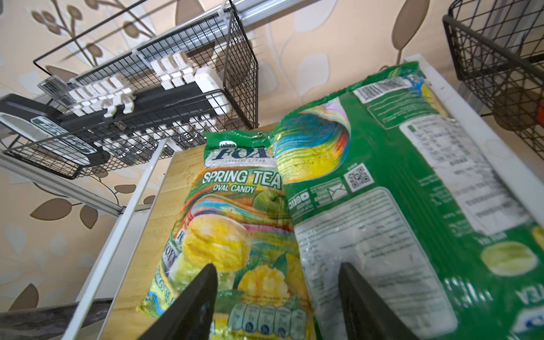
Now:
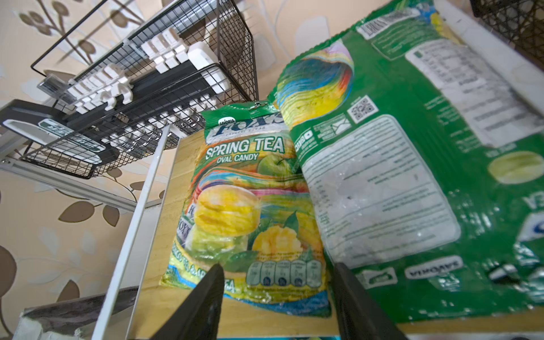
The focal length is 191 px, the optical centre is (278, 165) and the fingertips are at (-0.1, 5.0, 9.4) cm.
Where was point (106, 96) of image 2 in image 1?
[107, 103]
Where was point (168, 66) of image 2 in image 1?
[173, 84]
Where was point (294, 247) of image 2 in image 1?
[280, 292]
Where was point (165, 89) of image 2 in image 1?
[167, 105]
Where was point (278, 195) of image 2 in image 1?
[270, 232]
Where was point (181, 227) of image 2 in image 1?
[168, 253]
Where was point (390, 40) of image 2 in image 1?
[385, 109]
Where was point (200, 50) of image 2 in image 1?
[207, 75]
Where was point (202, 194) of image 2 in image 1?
[194, 221]
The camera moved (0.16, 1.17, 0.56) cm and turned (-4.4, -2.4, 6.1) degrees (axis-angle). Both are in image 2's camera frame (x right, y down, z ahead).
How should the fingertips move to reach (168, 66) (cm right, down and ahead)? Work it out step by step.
In image 1: (173, 84)
Lens distortion: small
Without the rotation = (173, 84) rotated by (4.4, 2.4, -6.1) degrees = (171, 80)
Disparity in y = 80 − 66 = 14 px
Pixels from centre = 80 − 165 = -85 px
Depth = (focal length × move down − pixels from centre × move ahead) ÷ disparity = (191 × 1.17 − (-85) × 0.56) ÷ 14 = (223.47 − (-47.6)) ÷ 14 = 271.07 ÷ 14 = 19.4 cm
Right of the camera ≈ -11.3 cm
Down from the camera ≈ -9.4 cm
From the fingertips = (right, down, depth) − fingertips = (-11.3, -9.4, 19.4) − (-0.1, 5.0, 9.4) = (-11.2, -14.4, 10.0) cm
Between the fingers? no
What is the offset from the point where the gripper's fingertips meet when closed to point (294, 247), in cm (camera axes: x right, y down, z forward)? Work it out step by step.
In image 1: (280, 292)
Lens distortion: small, but non-square pixels can throw off triangulation
Depth by eye ≈ 10.1 cm
Right of the camera ≈ 0.8 cm
Down from the camera ≈ 4.1 cm
From the fingertips = (right, down, depth) − fingertips = (0.8, 4.1, 10.1) − (-0.1, 5.0, 9.4) = (0.9, -0.9, 0.7) cm
Between the fingers? maybe
